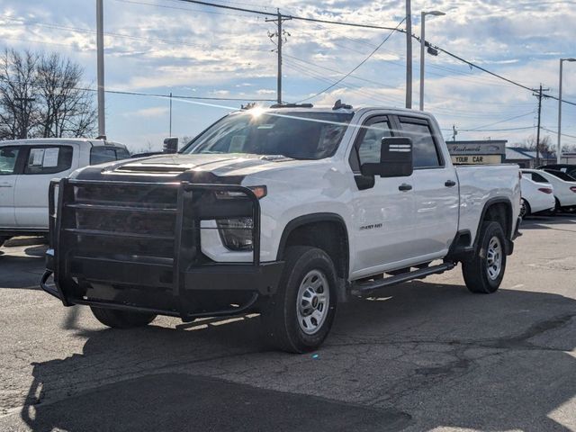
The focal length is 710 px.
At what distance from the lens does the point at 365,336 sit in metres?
6.65

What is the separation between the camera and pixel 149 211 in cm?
525

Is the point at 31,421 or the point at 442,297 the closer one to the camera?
the point at 31,421

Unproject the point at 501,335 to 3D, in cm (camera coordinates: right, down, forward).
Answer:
(202, 113, 675)

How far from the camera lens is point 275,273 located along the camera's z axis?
5441 millimetres

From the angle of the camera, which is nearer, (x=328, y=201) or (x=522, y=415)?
(x=522, y=415)

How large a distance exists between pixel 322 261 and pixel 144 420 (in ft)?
7.02

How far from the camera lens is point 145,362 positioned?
5.70 meters

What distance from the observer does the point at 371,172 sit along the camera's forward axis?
660cm

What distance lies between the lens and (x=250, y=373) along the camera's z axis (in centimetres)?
538

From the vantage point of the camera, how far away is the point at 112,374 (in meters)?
5.34

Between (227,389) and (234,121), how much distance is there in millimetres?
3290

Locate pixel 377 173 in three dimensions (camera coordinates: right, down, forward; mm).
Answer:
(829, -396, 6605)

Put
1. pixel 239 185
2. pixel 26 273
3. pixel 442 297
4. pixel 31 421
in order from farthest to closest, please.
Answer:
1. pixel 26 273
2. pixel 442 297
3. pixel 239 185
4. pixel 31 421

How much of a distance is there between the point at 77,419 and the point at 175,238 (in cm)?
140

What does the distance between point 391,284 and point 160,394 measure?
296 centimetres

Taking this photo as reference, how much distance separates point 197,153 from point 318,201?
174 cm

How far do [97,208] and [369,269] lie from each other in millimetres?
2695

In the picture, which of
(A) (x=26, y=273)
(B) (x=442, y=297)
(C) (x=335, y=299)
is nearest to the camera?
(C) (x=335, y=299)

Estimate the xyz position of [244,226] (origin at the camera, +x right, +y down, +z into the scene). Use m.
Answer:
(-0.33, 0.08, 5.33)

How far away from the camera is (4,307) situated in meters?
7.83

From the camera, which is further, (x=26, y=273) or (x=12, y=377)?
(x=26, y=273)

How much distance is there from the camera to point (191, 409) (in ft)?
14.8
